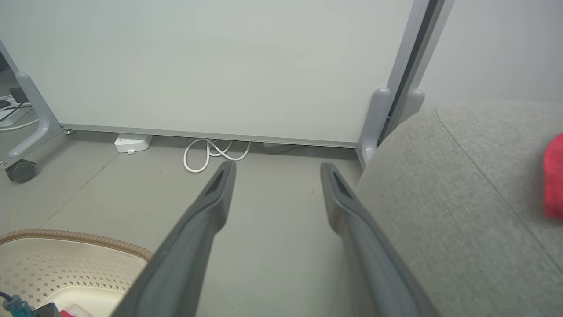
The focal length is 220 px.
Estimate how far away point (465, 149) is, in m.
0.169
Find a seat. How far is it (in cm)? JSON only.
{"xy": [440, 198], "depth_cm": 16.0}
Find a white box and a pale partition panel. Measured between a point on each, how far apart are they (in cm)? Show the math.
White box: at (132, 141), depth: about 66.4 cm
Pale partition panel: at (220, 66), depth: about 49.9 cm
Gap across the image: about 36.0 cm
Depth gap = 66.4 - 49.9 = 16.5 cm
Total distance = sqrt(gap across the image^2 + depth gap^2) = sqrt(36.0^2 + 16.5^2) = 39.6 cm
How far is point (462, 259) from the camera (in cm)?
12.9
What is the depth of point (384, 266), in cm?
6.0
